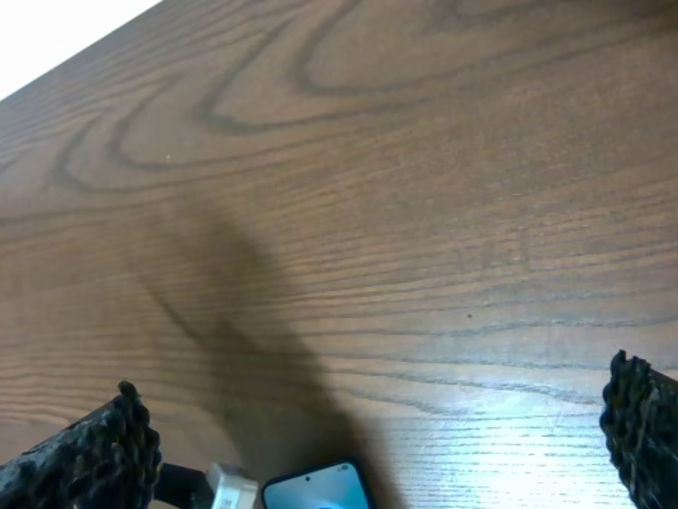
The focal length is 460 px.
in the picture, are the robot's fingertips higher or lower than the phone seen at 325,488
higher
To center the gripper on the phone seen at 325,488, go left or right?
left
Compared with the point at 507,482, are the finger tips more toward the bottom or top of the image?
top
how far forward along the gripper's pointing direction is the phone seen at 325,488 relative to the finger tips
approximately 15.2 cm
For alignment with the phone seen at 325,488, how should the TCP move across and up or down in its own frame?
left: 2.7 cm / down: 21.5 cm
